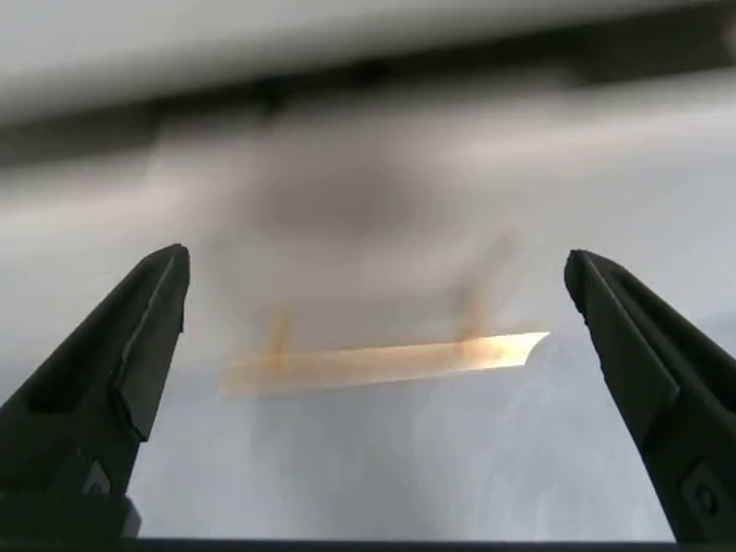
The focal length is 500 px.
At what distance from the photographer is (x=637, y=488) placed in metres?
0.63

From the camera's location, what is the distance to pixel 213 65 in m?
0.20

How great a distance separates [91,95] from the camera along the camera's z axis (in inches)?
8.36

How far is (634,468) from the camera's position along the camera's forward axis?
2.078 ft

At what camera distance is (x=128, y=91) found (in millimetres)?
213

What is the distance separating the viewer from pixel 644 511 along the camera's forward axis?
62.3 centimetres
